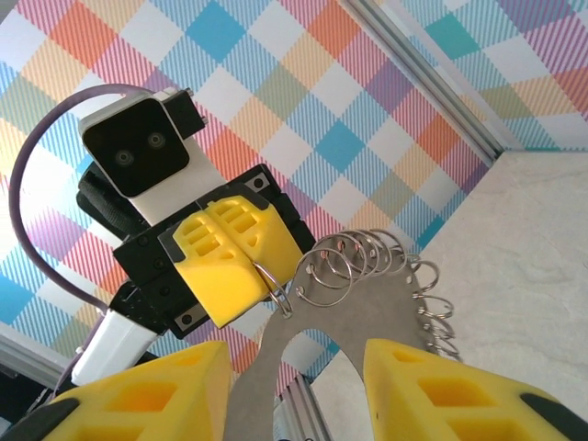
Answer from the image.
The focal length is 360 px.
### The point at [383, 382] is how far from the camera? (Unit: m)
0.075 metres

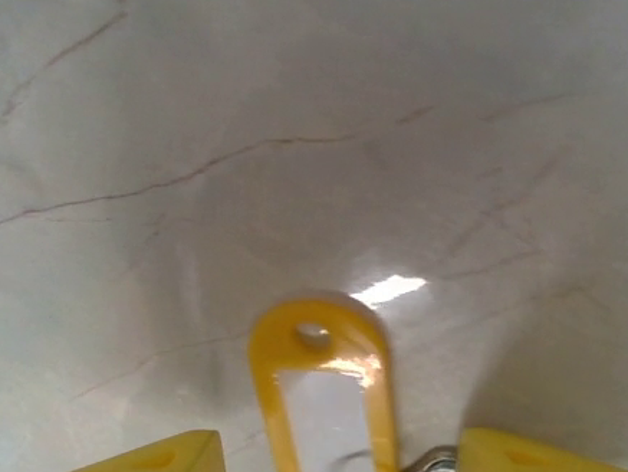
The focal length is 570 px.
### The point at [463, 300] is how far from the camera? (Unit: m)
0.077 metres

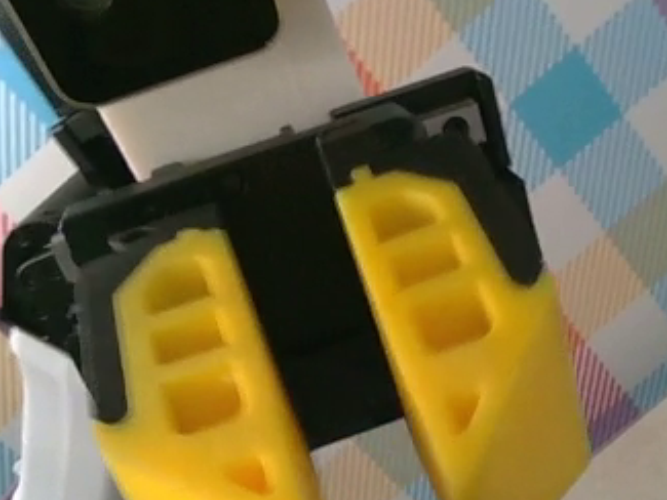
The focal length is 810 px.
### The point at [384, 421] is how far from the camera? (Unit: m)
0.178 metres

